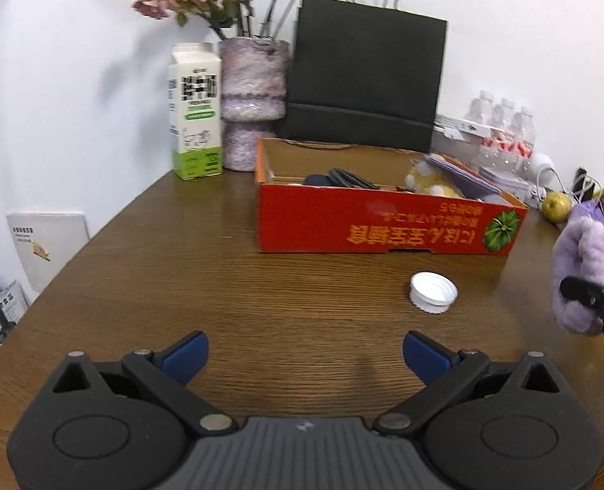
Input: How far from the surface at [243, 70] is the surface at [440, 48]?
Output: Roughly 329 mm in a straight line.
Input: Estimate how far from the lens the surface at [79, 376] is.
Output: 70 mm.
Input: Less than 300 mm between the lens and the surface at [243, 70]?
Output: No.
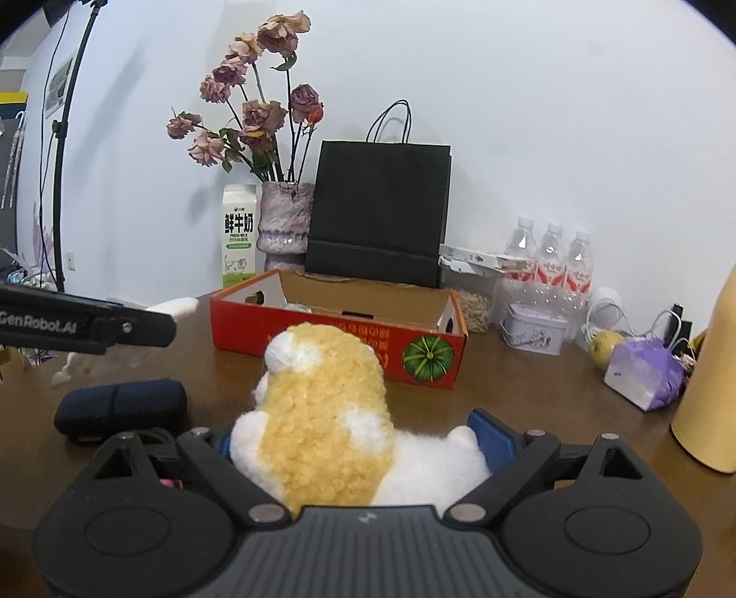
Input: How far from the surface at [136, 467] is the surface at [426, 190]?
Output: Roughly 570 mm in a straight line.
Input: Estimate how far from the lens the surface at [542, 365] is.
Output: 491 mm.
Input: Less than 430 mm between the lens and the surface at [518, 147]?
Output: No.
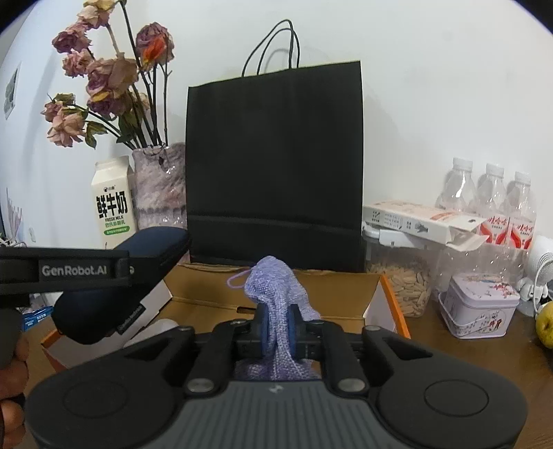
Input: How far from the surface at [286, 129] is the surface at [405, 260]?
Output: Roughly 222 mm in a straight line.
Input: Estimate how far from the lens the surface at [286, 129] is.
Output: 284 mm.
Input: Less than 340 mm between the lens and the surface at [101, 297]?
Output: Yes.
